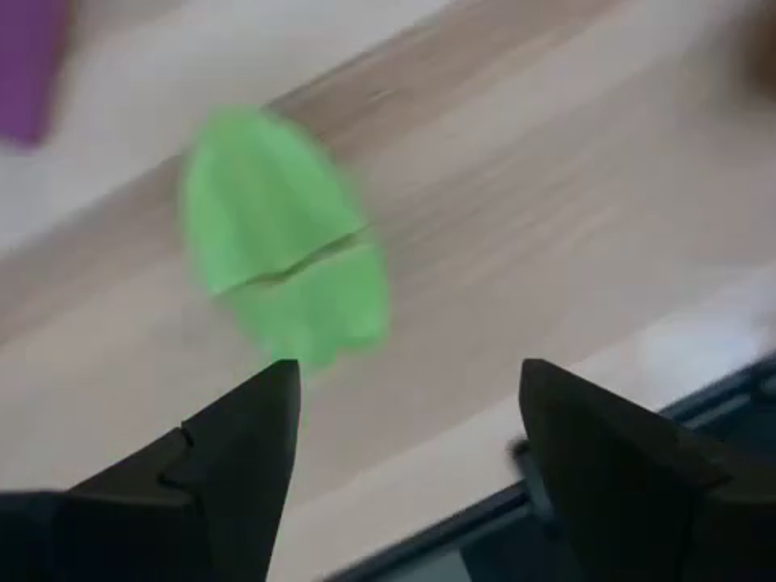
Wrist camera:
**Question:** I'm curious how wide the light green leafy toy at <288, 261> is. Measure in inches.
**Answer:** About 1.8 in

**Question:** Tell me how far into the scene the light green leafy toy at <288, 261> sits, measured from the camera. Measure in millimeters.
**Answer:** About 135 mm

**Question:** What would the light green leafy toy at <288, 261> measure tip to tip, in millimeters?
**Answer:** About 71 mm

